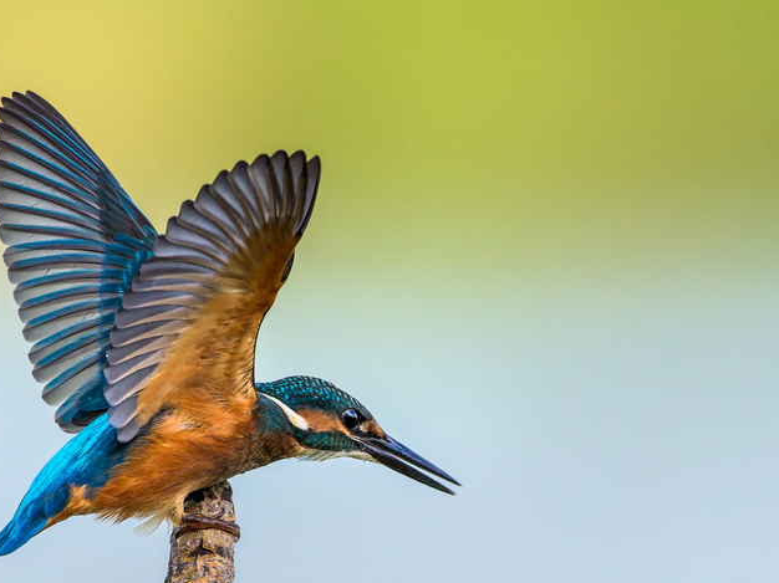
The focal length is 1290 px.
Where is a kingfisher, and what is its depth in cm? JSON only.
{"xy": [161, 332], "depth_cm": 41.6}
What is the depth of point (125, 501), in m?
0.454
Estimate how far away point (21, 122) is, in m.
0.487
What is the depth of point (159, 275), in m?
0.400
